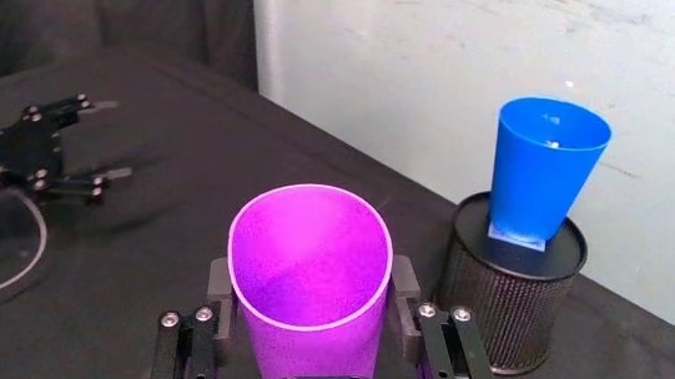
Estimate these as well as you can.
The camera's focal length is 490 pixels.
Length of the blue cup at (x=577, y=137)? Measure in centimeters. Roughly 9.3 centimetres.
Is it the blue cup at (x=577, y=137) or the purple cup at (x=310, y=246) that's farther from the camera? The blue cup is the more distant one.
